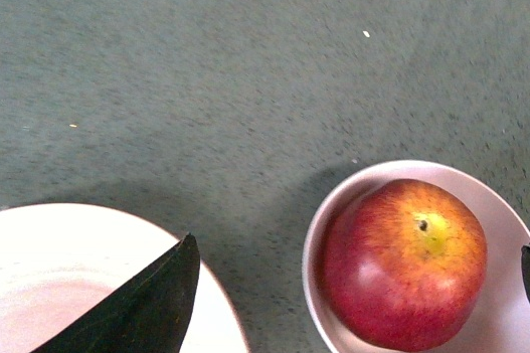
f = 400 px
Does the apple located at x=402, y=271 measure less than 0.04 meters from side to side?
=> No
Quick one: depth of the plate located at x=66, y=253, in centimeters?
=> 22.5 centimeters
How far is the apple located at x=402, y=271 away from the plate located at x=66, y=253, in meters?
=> 0.186 meters
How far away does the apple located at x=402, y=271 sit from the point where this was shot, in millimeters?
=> 172 millimeters
